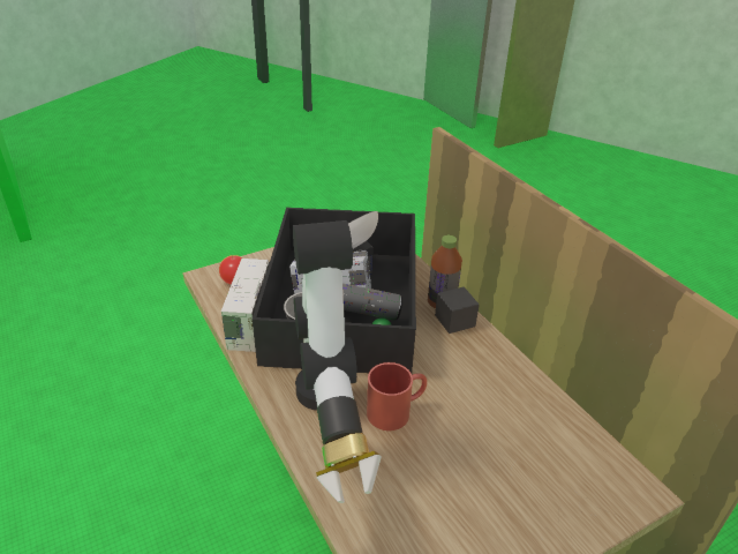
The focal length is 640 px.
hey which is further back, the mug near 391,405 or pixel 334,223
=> The more distant is the mug near 391,405.
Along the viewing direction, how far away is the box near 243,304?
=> I'd estimate 1.23 meters.
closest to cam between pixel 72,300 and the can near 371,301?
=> The can near 371,301, by the look of it.
